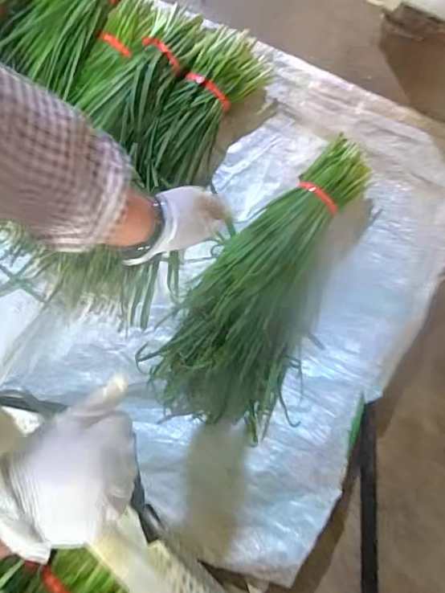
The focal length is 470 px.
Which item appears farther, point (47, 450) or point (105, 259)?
point (105, 259)

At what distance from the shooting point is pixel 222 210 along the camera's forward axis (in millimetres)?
567

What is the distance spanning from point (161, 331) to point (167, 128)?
0.340m

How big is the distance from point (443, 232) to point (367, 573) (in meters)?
0.534

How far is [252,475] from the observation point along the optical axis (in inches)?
27.05

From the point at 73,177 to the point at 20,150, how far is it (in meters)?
0.041

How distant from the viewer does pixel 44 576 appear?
0.510 metres

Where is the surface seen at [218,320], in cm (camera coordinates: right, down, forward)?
(-0.7, 3.5, 70.5)

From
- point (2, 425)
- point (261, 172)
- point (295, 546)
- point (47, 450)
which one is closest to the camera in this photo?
point (47, 450)

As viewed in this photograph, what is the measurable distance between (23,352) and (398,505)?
620 mm

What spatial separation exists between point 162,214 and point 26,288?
0.411 metres

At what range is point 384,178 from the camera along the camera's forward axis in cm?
82.7

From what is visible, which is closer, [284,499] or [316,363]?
[284,499]

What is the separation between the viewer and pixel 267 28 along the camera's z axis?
0.982 meters

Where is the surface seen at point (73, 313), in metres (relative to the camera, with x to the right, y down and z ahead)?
(-0.245, 0.028, 0.772)

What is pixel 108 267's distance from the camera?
77.6 centimetres

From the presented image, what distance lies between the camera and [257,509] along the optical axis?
67.2cm

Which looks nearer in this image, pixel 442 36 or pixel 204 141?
pixel 204 141

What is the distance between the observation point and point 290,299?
712 mm

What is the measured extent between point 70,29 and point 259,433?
0.737m

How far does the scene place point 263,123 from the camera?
2.849 feet

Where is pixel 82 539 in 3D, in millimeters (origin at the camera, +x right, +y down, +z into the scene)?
(-103, 178, 345)

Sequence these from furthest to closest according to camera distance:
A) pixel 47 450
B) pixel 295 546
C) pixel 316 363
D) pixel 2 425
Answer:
1. pixel 316 363
2. pixel 295 546
3. pixel 2 425
4. pixel 47 450
